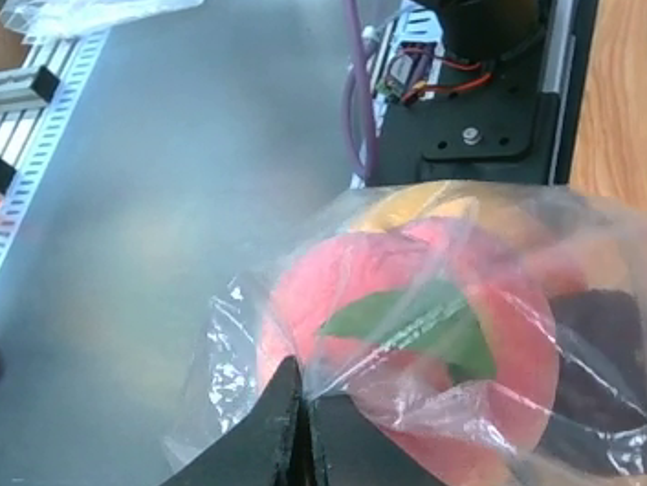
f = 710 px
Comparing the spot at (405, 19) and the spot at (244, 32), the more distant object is the spot at (244, 32).
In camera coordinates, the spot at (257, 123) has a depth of fifty-seven centimetres.
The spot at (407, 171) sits forty-seven centimetres from the camera.
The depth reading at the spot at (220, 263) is fifty-one centimetres.
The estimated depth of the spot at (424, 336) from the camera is fourteen centimetres.
